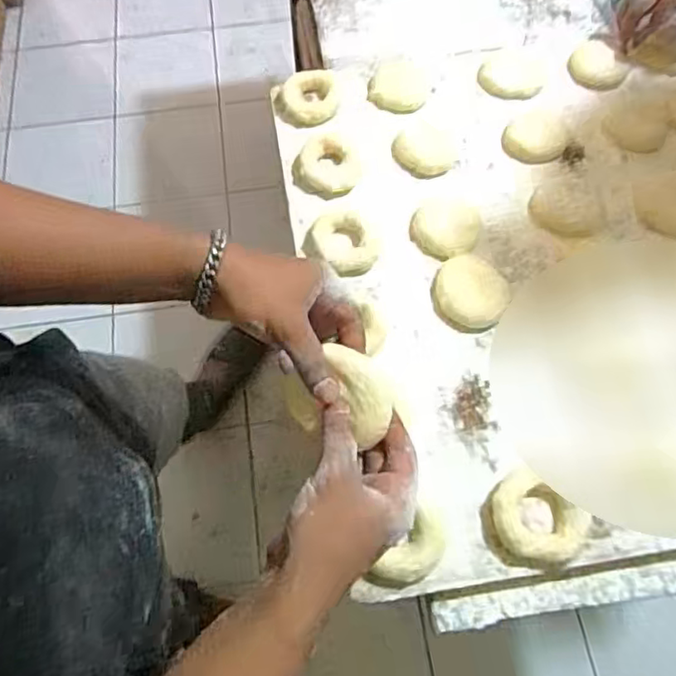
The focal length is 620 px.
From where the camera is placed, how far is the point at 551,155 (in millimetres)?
709

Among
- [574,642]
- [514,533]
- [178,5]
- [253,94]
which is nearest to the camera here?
[514,533]

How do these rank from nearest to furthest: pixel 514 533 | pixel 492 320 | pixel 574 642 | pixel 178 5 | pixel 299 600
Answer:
1. pixel 299 600
2. pixel 514 533
3. pixel 492 320
4. pixel 574 642
5. pixel 178 5

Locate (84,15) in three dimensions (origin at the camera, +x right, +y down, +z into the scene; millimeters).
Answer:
(-852, -1074, 1851)

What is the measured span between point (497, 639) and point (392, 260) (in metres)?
1.146

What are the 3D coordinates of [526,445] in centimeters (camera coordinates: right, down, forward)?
(17.2, 9.3, 61.1)

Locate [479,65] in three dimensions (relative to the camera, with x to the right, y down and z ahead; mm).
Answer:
(184, -355, 760)

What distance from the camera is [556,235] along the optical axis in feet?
2.210

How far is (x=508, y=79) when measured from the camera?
750 millimetres

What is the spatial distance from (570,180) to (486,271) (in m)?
0.156

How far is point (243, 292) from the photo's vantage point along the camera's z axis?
0.419 metres

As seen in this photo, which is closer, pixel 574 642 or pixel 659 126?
pixel 659 126

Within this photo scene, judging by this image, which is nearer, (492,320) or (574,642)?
(492,320)

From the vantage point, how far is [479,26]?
0.800 meters

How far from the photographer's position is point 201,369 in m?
1.436

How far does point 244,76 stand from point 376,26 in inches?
42.91

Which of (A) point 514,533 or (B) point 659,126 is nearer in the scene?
(A) point 514,533

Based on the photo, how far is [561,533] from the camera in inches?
23.01

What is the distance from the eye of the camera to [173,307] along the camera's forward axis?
1.518 m

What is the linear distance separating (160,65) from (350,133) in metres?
1.403

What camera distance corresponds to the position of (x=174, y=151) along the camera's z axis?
69.29 inches

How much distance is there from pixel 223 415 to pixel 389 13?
97.2 centimetres

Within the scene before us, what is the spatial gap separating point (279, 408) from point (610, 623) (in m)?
0.870
